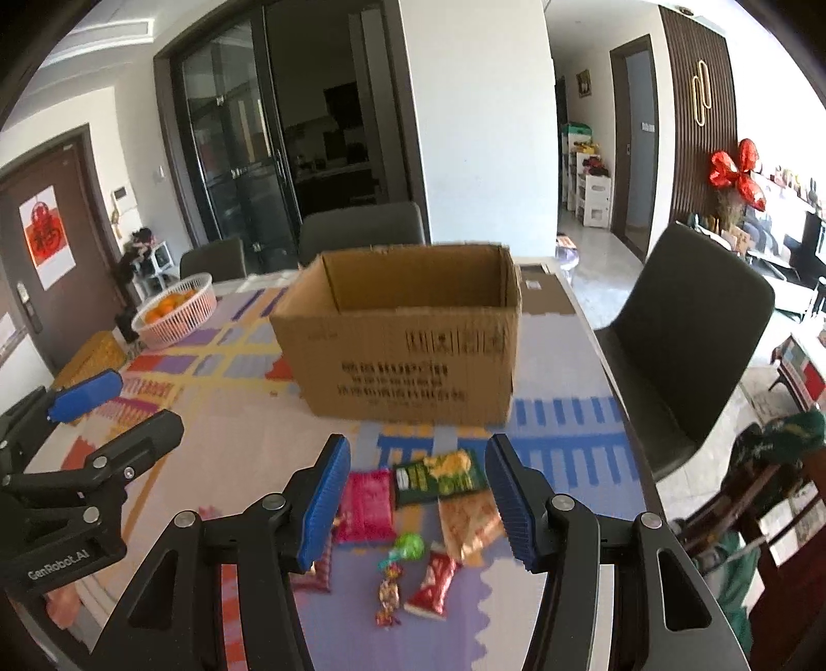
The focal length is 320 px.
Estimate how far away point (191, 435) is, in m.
0.361
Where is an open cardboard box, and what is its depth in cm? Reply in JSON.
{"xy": [408, 351], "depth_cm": 27.1}
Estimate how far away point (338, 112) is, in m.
2.691
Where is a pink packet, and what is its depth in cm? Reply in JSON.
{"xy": [367, 506], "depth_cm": 26.0}
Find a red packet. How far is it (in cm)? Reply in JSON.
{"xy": [434, 584], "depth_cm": 19.6}
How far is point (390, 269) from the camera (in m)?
0.376
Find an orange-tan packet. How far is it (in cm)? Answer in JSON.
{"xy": [467, 521], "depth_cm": 22.5}
